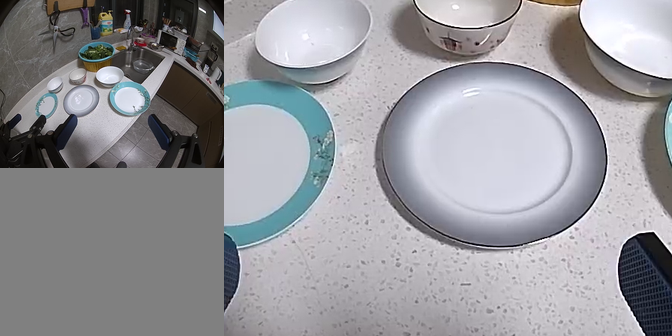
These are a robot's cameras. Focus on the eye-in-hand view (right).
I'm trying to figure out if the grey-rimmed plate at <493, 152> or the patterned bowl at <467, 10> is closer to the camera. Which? the grey-rimmed plate
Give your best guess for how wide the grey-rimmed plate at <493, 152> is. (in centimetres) approximately 24 cm
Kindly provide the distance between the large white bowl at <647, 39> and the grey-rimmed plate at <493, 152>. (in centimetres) approximately 31 cm
